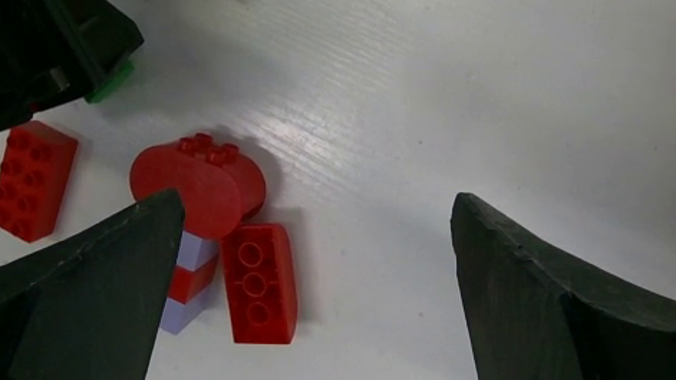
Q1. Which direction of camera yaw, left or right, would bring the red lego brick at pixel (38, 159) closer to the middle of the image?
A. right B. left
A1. B. left

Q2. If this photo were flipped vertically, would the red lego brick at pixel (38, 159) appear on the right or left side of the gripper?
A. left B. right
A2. A. left

